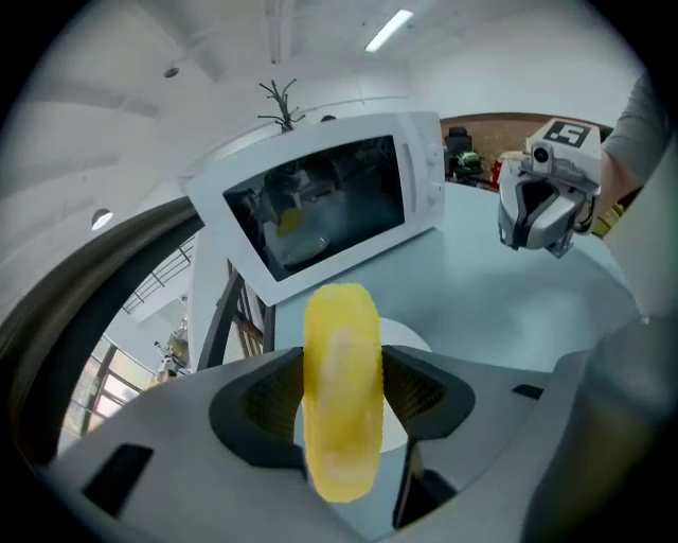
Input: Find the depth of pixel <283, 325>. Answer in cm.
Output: Approx. 27.0 centimeters.
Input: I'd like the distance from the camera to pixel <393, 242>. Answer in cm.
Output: Approx. 31.2 centimeters.
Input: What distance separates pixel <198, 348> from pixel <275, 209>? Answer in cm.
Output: Approx. 225.2 centimeters.
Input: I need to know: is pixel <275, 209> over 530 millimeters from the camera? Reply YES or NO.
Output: NO.
